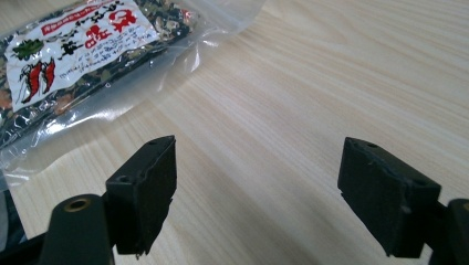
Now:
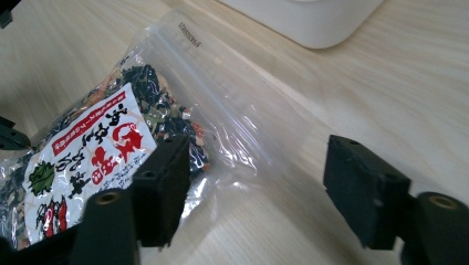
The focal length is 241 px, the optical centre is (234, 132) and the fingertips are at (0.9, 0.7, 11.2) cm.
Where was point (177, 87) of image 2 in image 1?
out of view
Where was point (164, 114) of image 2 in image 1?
[157, 8]
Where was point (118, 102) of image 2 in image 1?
[115, 0]
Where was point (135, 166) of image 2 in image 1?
[129, 33]
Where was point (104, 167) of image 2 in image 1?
[99, 36]
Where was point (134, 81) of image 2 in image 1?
out of view
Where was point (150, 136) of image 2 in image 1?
[145, 18]
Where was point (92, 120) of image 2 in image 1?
[87, 12]
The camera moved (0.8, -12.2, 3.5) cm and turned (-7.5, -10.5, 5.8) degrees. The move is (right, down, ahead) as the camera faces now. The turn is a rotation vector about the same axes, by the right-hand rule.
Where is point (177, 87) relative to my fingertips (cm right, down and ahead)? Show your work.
In image 1: out of view, so can't triangulate
Depth by eye ≈ 18.4 cm
Right of the camera = (x - centre x) * depth / focal length = (177 - 234) * 18.4 / 241 = -4.4 cm
Down from the camera = (y - centre y) * depth / focal length = (87 - 132) * 18.4 / 241 = -3.4 cm
From the fingertips = (right, down, depth) - fingertips = (-4.4, -3.4, 18.4) - (0.9, 0.7, 11.2) = (-5.3, -4.1, 7.2) cm
Between the fingers? no
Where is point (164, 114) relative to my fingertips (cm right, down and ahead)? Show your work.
In image 1: (157, 8)
Lens distortion: small
Corrected for the turn = (157, 8) rotated by (7.5, 10.5, -5.8) degrees = (186, -21)
Parallax in y = -21 - 114 = -135 px
Pixels from centre = -21 - 132 = -153 px
Depth = (focal length * move down - pixels from centre * move ahead) / parallax = (241 * (-12.2) - (-153) * 3.5) / (-135) = (-2940.2 - (-535.5)) / (-135) = -2404.7 / (-135) = 17.8 cm
Right of the camera = (x - centre x) * depth / focal length = (164 - 234) * 17.8 / 241 = -5.2 cm
Down from the camera = (y - centre y) * depth / focal length = (114 - 132) * 17.8 / 241 = -1.3 cm
From the fingertips = (right, down, depth) - fingertips = (-5.2, -1.3, 17.8) - (0.9, 0.7, 11.2) = (-6.1, -2.0, 6.6) cm
Between the fingers? no
